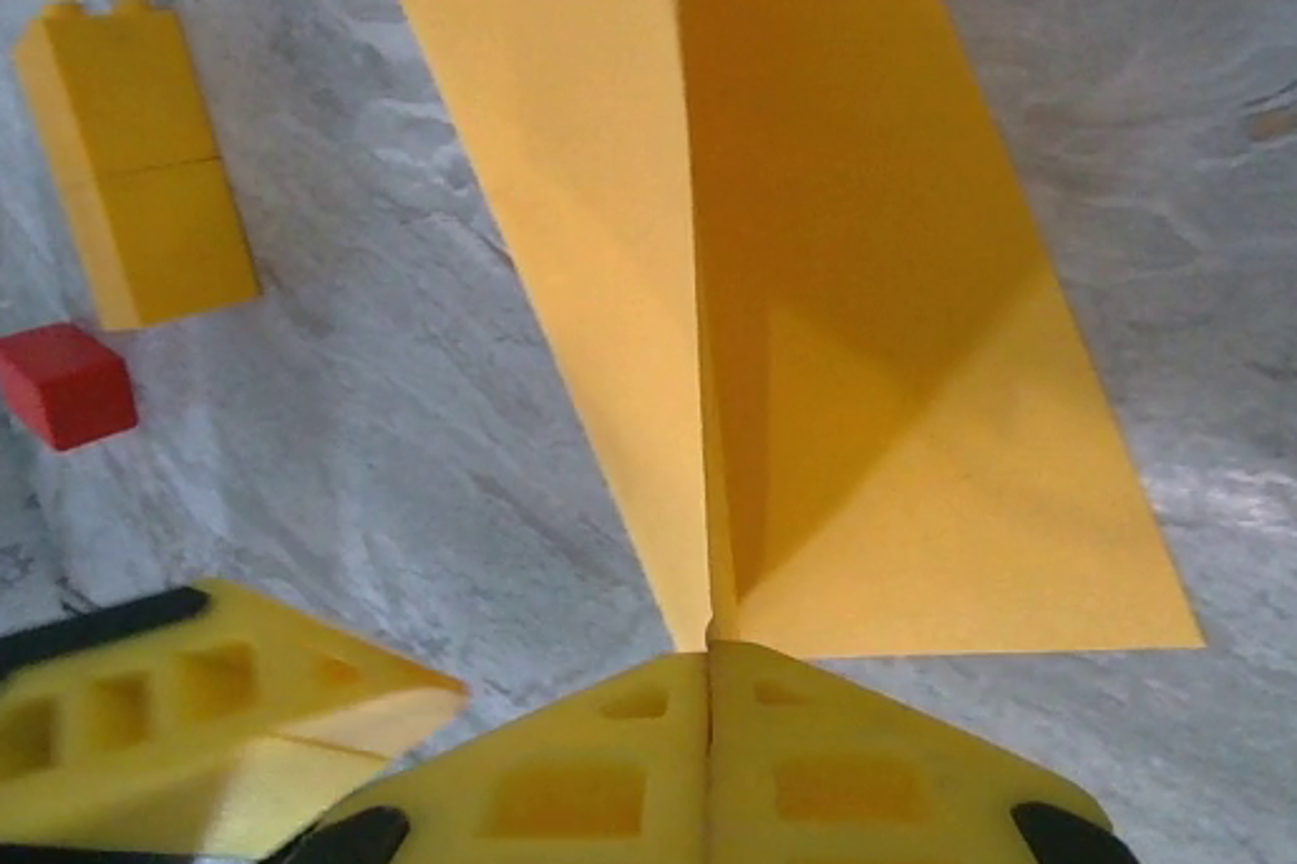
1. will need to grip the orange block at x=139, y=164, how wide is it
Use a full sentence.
A grasp on the orange block at x=139, y=164 requires a jaw opening of about 4.2 centimetres.
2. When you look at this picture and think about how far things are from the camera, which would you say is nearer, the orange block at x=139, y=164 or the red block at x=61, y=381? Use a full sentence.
Looking at the orange block at x=139, y=164 and the red block at x=61, y=381, the camera sits closer to the orange block.
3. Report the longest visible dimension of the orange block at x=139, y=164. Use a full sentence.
At full length, the orange block at x=139, y=164 measures close to 7.7 centimetres.
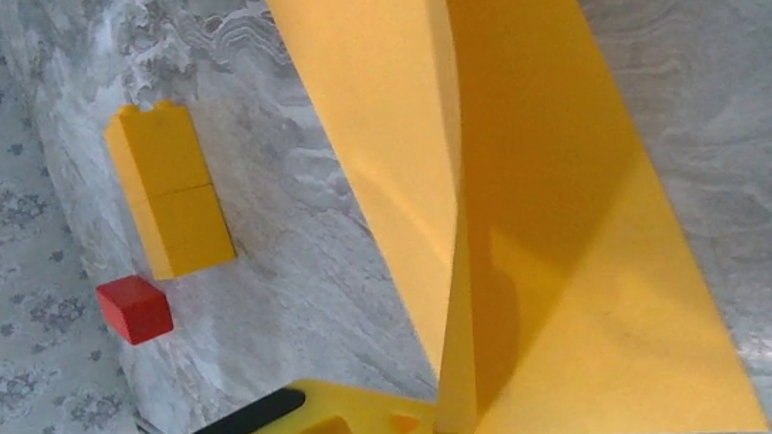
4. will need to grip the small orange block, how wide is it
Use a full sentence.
A grasp on the small orange block requires a jaw opening of about 4.1 centimetres.
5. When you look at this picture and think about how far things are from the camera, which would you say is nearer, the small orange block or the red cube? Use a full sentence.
Looking at the small orange block and the red cube, the camera sits closer to the small orange block.
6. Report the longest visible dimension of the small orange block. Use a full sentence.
At full length, the small orange block measures close to 7.8 centimetres.
